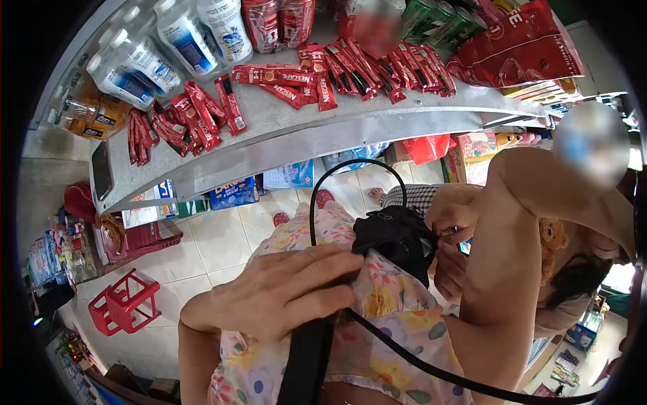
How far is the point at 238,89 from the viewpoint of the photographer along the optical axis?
302 millimetres

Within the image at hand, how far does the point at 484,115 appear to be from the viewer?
2.756 feet

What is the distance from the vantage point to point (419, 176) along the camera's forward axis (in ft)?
4.674

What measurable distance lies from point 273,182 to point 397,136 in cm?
65.0

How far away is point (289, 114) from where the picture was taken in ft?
1.073

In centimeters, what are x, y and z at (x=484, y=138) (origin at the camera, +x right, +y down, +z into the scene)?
(111.1, -58.2, 115.3)

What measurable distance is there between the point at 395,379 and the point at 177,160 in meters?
0.453

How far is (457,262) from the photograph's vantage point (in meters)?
0.260

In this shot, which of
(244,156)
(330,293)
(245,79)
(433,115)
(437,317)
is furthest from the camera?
(433,115)

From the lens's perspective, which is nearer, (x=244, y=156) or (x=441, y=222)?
(x=441, y=222)

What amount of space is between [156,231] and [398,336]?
4.318 feet

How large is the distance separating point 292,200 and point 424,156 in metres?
0.824

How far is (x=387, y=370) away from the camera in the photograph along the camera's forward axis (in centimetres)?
12.6

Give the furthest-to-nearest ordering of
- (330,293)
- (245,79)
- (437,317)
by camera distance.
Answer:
(245,79)
(437,317)
(330,293)

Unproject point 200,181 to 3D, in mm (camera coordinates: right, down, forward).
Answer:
(-523, -140, 678)

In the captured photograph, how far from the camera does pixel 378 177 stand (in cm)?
139.0

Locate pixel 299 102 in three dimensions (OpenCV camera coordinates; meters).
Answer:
(-0.061, -0.199, 0.319)

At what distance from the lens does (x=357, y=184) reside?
1.344 meters

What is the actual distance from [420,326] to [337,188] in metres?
1.169

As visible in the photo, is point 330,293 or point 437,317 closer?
point 330,293

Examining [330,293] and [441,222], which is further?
[441,222]

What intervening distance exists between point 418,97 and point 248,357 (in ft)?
1.675

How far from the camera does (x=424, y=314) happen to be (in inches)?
6.30
